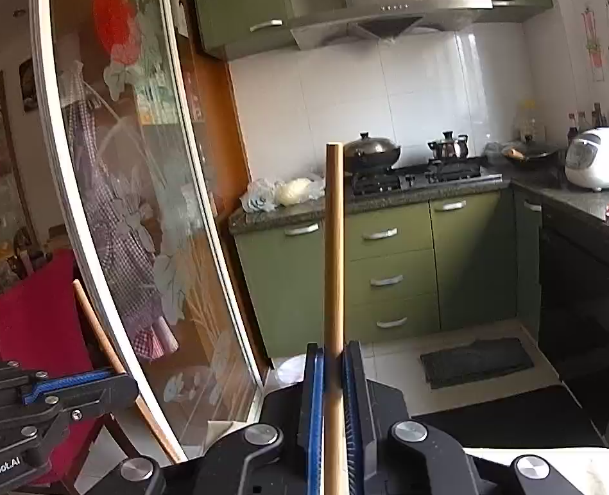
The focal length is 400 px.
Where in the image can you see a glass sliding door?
(125, 159)

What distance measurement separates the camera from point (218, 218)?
5.460ft

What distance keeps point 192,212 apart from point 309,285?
0.64 metres

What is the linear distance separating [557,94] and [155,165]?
191.5cm

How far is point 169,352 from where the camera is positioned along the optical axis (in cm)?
108.4

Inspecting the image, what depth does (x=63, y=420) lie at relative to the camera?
0.14 meters

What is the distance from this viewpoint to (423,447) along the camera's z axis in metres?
0.08

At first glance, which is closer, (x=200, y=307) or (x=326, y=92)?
(x=200, y=307)

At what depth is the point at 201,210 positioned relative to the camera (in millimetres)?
1533

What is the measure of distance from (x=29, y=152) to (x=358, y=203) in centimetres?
240.3

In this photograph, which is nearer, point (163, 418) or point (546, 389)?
point (163, 418)

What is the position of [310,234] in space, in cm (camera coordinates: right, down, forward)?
(2.8, -5.9, 171.8)

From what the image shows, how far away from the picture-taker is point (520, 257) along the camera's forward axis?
63.32 inches

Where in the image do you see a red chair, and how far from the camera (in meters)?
(35, 326), 0.878 meters

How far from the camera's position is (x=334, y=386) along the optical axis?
116 mm

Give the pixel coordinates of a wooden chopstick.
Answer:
(334, 326)

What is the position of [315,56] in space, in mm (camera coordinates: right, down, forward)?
(49, -1047, 1989)

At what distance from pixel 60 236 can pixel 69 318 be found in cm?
174.5

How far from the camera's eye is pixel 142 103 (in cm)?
113.7

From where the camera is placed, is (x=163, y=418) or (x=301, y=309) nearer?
(x=163, y=418)
